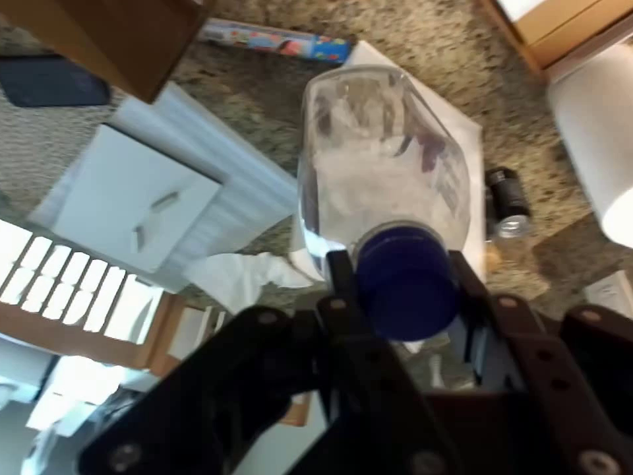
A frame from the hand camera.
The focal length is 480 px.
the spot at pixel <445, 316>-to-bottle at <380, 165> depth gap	1.7in
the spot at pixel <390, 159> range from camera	7.5in
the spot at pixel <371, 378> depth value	3.6in
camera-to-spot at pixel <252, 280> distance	35.9in
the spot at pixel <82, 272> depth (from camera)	45.9in
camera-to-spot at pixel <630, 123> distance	23.7in
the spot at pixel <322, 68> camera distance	29.9in
